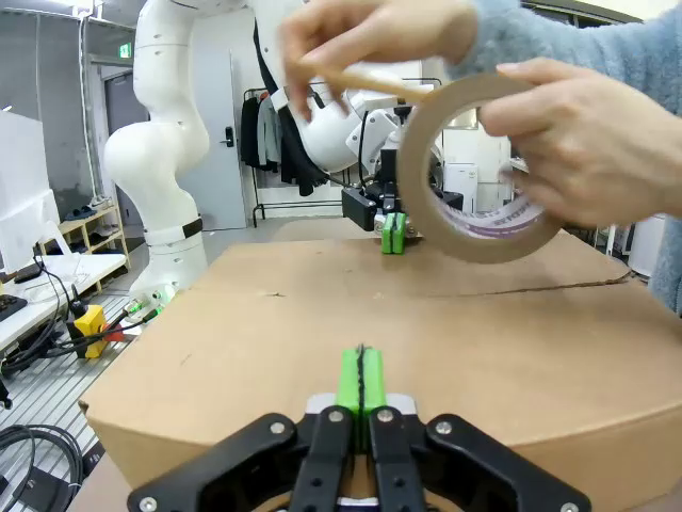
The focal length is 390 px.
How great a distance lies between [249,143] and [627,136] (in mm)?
3973

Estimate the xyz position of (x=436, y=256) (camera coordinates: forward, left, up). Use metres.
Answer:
(0.310, -0.079, 0.008)

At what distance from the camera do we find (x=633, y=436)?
0.12 meters

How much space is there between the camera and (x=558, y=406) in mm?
137

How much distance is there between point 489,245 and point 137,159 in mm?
543

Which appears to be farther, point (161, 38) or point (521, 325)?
point (161, 38)

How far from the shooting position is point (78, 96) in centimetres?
260.5

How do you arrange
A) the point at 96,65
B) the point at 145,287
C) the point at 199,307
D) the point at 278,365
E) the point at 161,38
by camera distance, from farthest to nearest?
the point at 96,65 → the point at 145,287 → the point at 161,38 → the point at 199,307 → the point at 278,365

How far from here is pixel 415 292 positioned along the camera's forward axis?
24.9cm

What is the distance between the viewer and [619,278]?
24.1 centimetres

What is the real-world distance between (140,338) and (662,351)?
30.8 centimetres

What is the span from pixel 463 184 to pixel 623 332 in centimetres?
377.4

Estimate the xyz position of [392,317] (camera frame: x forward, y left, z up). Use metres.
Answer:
(0.222, -0.030, -0.030)

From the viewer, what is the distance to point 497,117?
177 mm

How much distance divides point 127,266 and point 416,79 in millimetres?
3348

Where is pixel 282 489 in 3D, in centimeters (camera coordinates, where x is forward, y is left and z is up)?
(10.3, 1.8, -6.9)

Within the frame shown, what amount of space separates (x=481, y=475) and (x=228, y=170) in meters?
4.09

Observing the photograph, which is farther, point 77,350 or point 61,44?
point 61,44

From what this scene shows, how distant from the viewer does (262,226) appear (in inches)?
159.76

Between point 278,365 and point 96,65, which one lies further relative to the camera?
point 96,65

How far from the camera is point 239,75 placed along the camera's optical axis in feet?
12.09

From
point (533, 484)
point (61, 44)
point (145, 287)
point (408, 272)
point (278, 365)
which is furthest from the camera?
point (61, 44)

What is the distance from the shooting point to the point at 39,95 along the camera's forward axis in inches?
85.01
